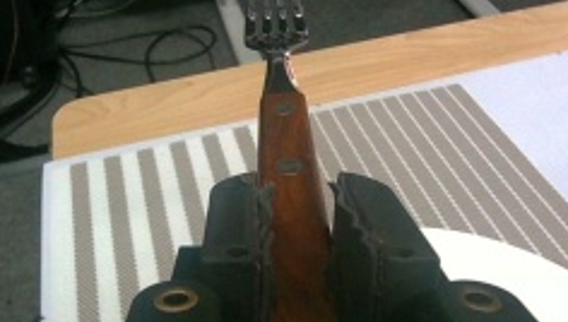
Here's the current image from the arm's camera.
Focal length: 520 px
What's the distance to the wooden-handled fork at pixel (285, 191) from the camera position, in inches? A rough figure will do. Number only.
5
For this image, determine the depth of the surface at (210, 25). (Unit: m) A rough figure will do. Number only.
1.65
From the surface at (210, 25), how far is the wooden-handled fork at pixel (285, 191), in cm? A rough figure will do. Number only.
160
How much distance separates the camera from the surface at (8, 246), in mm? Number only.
1050
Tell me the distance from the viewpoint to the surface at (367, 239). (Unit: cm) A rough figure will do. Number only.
8
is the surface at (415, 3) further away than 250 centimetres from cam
nope
